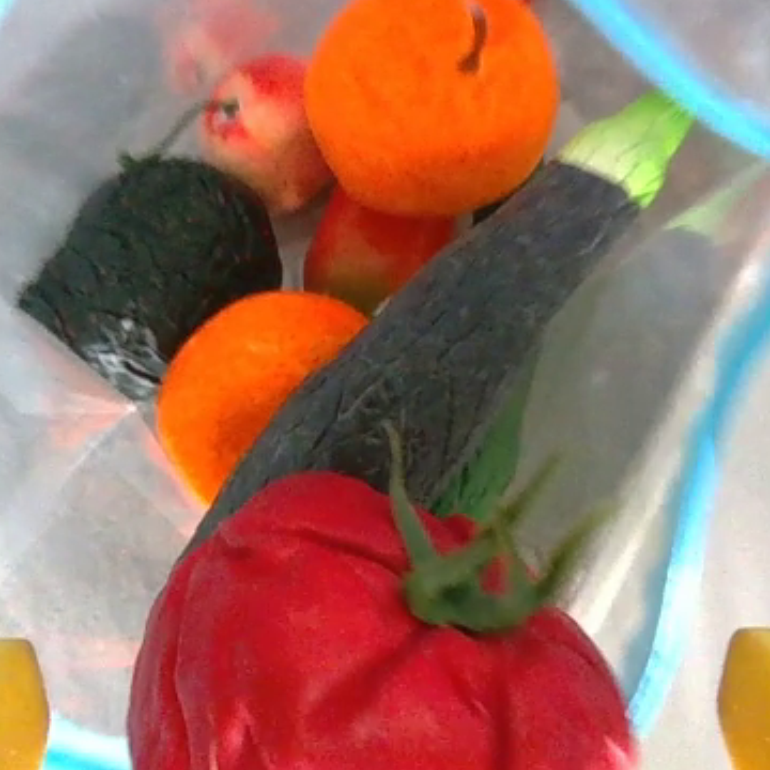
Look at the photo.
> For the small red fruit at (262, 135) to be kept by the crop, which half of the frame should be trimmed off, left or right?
right
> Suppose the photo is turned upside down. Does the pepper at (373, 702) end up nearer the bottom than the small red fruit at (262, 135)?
no
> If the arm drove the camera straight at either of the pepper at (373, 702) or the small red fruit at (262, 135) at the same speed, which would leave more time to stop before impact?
the small red fruit
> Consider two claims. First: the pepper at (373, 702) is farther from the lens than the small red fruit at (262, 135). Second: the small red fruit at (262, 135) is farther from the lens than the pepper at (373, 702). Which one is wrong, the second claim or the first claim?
the first claim
